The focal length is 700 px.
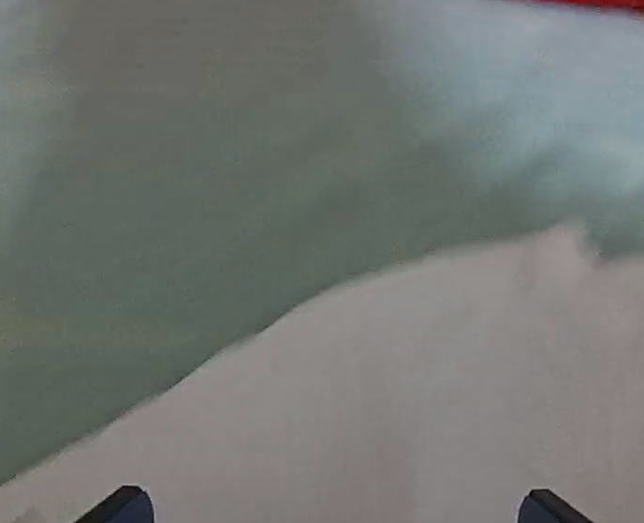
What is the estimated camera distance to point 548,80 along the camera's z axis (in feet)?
1.279

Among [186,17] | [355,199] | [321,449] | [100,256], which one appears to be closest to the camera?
[321,449]

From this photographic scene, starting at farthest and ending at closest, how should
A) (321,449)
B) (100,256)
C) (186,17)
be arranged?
(186,17)
(100,256)
(321,449)

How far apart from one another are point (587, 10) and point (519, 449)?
40.3 cm

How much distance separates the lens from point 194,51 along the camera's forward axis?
1.090 feet

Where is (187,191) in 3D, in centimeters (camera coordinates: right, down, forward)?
(-5.2, -2.8, 26.6)

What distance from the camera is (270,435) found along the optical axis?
0.642 ft

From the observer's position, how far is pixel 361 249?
26.4 cm

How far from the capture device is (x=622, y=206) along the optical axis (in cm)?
32.3

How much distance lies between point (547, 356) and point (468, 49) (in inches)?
8.71

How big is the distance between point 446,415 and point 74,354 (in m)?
0.119

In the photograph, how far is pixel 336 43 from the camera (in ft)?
1.190

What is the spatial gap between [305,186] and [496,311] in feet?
0.298

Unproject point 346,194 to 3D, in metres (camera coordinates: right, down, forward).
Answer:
(0.010, -0.028, 0.283)

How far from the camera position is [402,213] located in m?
0.282

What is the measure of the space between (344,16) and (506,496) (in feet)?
0.943

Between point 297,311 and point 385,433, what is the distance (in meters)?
0.051

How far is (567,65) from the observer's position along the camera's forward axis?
16.18 inches

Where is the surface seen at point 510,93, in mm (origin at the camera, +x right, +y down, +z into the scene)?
(103, -95, 370)

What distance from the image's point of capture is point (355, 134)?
0.311 m

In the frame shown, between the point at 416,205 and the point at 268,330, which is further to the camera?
the point at 416,205

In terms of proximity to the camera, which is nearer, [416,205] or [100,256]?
[100,256]

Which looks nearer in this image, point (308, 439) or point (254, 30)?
point (308, 439)
